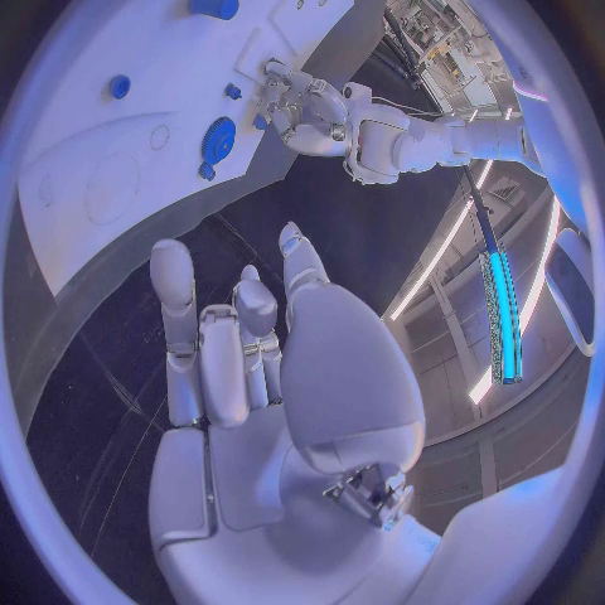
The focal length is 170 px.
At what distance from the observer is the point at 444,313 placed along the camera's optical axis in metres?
1.931

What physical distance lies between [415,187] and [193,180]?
1.348 m

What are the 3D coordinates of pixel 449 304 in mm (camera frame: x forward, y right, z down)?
(1896, 2221, 25)

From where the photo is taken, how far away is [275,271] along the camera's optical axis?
0.916 meters

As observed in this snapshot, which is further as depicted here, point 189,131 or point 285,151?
point 285,151

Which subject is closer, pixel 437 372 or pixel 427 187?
pixel 427 187

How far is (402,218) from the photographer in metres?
1.027

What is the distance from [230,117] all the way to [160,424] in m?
0.776

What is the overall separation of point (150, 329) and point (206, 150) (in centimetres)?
63.3

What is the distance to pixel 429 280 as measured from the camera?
2281 mm

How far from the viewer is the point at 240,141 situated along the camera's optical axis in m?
0.246

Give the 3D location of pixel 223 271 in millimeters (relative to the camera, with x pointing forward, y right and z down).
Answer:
(759, -347, -116)

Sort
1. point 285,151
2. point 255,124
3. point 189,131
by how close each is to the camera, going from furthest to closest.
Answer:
point 285,151 → point 255,124 → point 189,131

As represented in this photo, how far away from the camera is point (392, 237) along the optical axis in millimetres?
1071

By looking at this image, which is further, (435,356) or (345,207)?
(435,356)

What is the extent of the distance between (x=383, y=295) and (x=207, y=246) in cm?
123.1

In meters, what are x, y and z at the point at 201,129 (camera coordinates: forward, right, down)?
(0.150, -0.120, -0.174)

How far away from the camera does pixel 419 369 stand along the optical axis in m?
2.367

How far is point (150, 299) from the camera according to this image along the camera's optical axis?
55.6 centimetres

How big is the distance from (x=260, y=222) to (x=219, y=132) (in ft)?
2.407

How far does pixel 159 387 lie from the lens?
499 mm

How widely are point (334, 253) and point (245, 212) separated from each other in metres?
0.586

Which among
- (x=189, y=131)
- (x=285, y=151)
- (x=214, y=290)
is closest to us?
(x=189, y=131)
